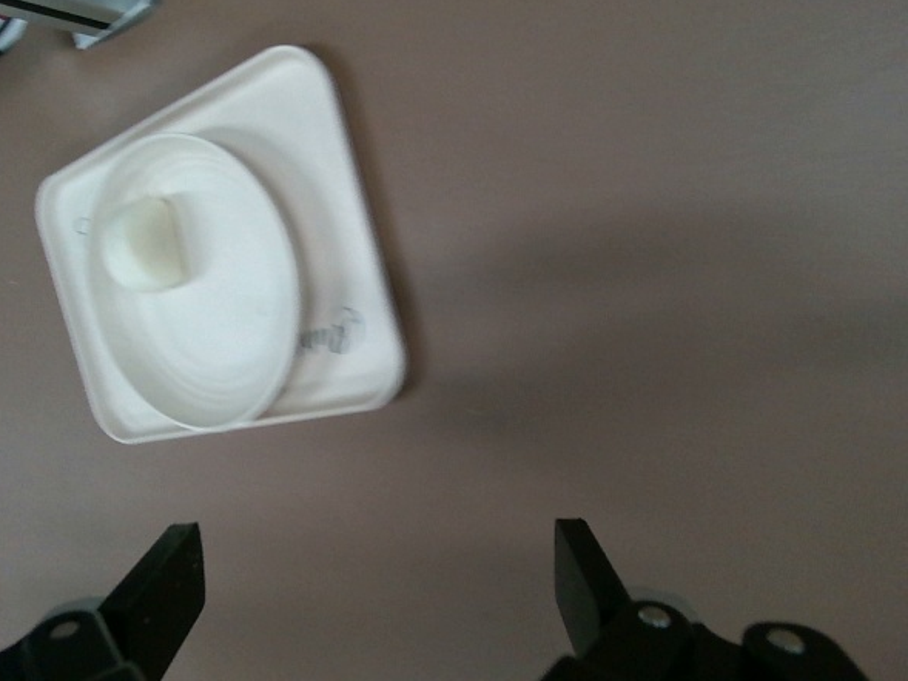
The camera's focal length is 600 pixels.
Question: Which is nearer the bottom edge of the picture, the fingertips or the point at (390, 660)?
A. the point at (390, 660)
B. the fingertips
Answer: A

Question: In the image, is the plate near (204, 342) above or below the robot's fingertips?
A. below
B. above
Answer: B

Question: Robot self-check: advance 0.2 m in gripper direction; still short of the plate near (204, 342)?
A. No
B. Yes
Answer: B

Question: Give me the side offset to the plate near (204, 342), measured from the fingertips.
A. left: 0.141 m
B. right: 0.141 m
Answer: A

